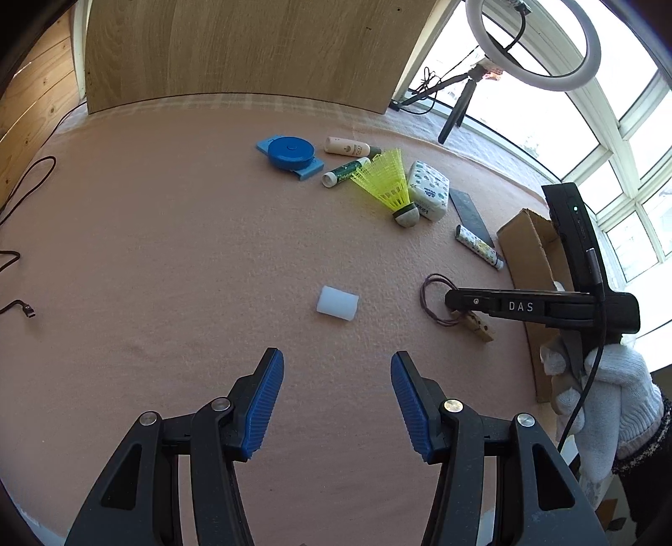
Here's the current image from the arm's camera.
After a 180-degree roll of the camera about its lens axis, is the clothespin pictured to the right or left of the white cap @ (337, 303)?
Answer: left
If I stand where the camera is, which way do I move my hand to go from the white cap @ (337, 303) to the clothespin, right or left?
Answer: right
